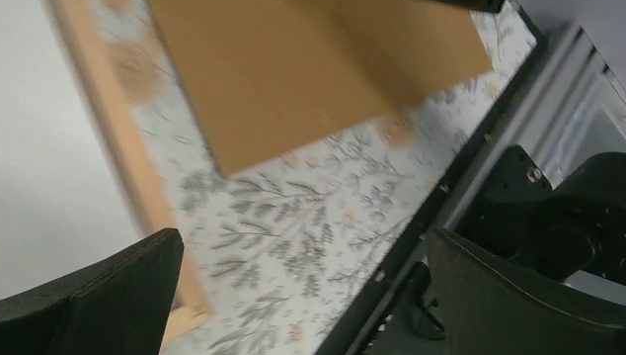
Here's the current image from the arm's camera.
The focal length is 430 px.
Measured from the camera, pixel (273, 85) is 33 centimetres away.
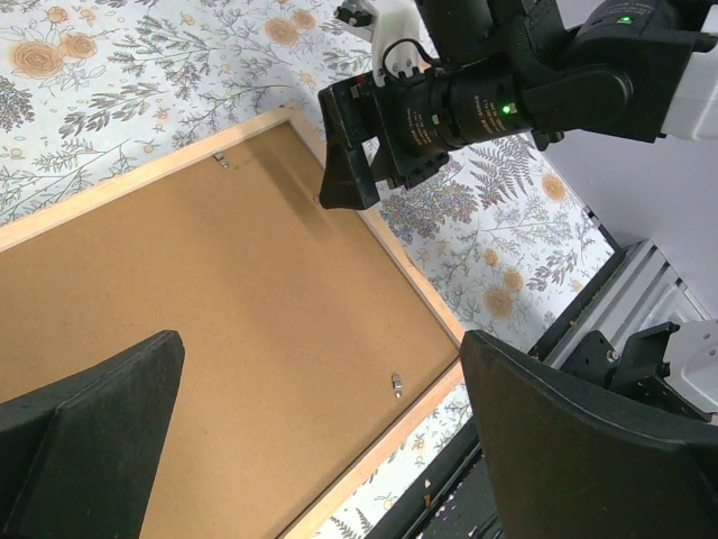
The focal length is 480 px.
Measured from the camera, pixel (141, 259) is 41 centimetres away.
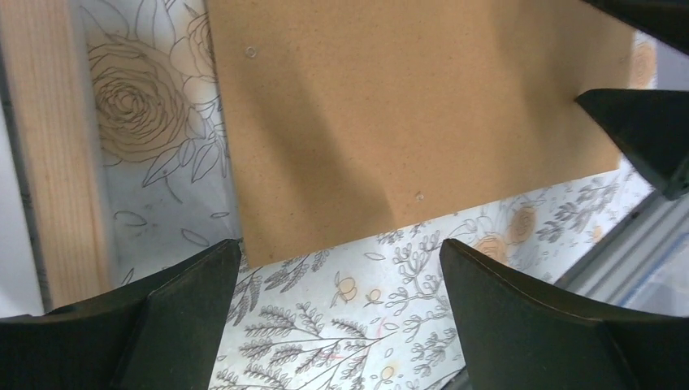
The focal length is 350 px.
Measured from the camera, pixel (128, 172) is 13 centimetres away.
